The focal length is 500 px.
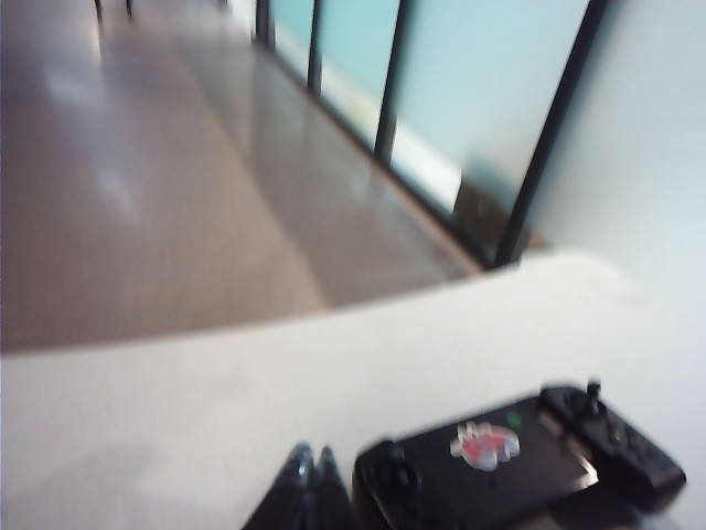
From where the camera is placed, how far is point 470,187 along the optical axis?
211.9 centimetres

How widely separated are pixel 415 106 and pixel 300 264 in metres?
1.027

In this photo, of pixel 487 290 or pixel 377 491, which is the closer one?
pixel 377 491

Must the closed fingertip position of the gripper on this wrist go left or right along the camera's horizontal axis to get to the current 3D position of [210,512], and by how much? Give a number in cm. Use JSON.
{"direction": "left", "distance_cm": 8.4}

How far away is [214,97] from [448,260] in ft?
6.407

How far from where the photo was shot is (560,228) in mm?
1725

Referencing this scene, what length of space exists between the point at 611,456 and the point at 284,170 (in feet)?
7.506

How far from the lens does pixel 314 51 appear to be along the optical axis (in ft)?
10.816

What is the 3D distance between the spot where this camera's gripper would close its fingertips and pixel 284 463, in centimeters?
27.3

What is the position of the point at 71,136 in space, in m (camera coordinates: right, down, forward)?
(-1.382, -0.618, 2.391)

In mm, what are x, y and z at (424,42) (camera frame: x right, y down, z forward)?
(274, -994, 2232)

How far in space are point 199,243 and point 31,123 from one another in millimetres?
1301

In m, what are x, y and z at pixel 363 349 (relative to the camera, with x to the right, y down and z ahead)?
(0.001, 0.075, 0.454)

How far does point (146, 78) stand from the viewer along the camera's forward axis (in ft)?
10.460

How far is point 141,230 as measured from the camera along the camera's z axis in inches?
73.60

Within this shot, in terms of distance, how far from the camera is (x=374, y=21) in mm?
2573

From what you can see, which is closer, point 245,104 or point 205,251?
point 205,251

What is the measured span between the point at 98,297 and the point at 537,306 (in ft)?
4.606

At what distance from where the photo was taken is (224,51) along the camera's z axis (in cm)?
402.1

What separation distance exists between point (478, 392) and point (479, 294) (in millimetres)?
152

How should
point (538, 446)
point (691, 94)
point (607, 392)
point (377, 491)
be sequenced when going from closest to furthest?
point (377, 491) < point (538, 446) < point (607, 392) < point (691, 94)

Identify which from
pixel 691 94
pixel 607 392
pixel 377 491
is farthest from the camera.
pixel 691 94

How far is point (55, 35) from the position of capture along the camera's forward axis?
3.623m

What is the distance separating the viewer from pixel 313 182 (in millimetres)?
2429

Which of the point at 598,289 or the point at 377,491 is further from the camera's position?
the point at 598,289

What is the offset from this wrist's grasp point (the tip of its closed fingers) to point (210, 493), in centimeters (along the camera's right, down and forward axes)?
(-8.8, 10.6, 22.6)

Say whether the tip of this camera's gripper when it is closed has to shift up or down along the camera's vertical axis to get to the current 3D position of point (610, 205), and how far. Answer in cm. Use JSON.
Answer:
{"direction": "up", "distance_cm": 22.3}
